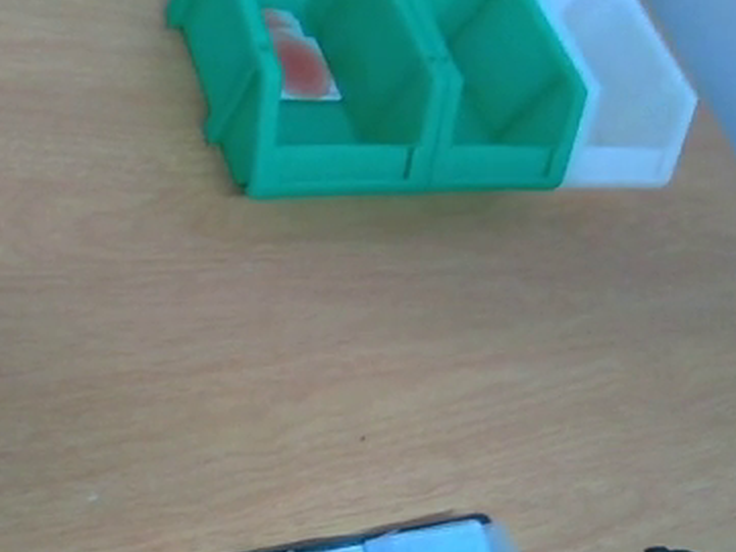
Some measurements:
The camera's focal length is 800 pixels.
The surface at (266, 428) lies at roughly 387mm from the camera.
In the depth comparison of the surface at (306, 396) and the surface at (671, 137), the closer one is the surface at (306, 396).
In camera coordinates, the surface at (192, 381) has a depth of 378mm.
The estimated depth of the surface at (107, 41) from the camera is 460mm.
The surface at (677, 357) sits 589mm from the camera.
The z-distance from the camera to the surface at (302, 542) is 368mm.
